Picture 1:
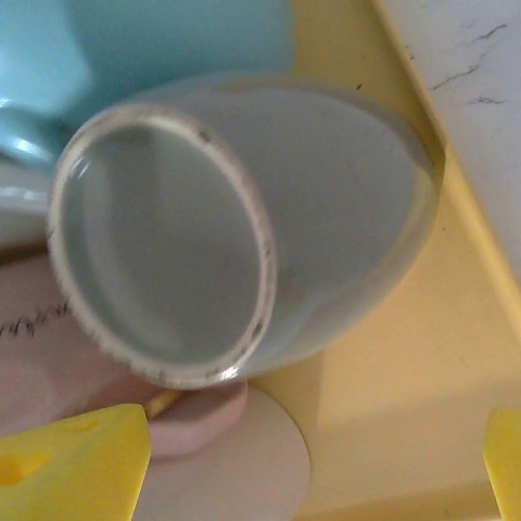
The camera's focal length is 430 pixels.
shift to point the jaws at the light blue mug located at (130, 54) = Left by 4.4 cm; up by 7.5 cm.
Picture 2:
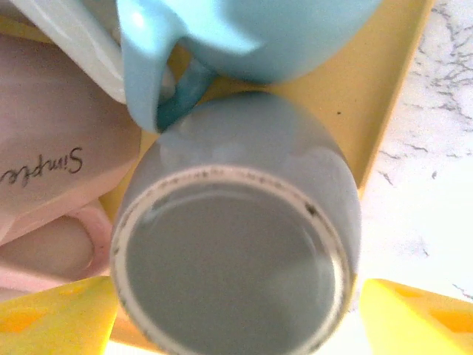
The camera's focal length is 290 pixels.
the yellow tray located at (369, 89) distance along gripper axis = 7.8 cm.
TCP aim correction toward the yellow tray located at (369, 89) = Right by 6.3 cm; up by 5.3 cm.
